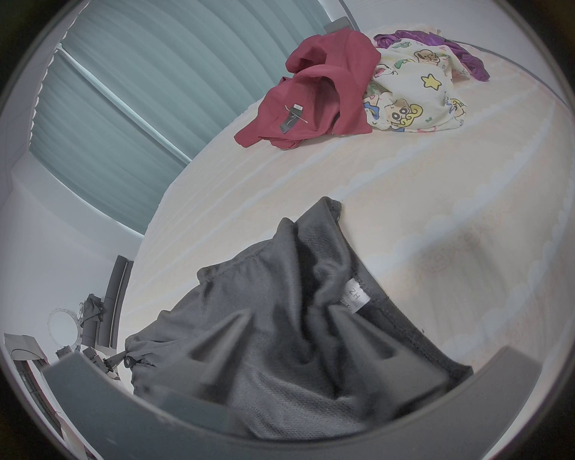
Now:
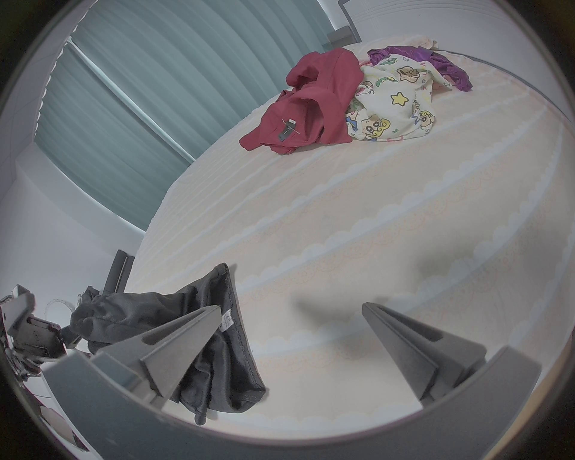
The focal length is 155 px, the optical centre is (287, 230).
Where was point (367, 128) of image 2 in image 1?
[393, 115]
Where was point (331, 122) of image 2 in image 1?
[348, 107]
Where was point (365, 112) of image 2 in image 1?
[388, 96]
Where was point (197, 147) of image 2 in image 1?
[195, 149]
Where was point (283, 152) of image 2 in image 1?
[286, 147]
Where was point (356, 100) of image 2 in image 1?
[374, 83]
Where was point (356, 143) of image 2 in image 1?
[378, 134]
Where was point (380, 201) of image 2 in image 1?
[424, 212]
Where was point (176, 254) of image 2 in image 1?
[170, 267]
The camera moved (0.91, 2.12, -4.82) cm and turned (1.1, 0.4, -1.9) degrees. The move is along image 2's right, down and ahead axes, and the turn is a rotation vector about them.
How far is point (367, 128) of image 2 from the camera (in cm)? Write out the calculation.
Match in image 1: (393, 115)
Lens distortion: too large to triangulate
Depth by eye ≈ 17.8 cm
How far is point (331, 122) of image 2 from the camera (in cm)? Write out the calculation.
Match in image 1: (348, 107)
Lens distortion: too large to triangulate
Depth by eye ≈ 19.4 cm
